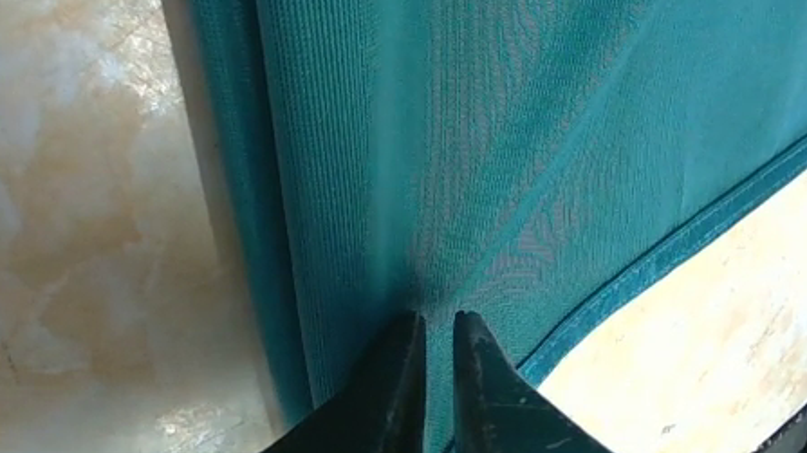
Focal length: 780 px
fingers to the cloth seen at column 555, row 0 forward along the approach axis - 3.9 cm.
sideways offset of the cloth from fingertips - Right by 2.1 cm.
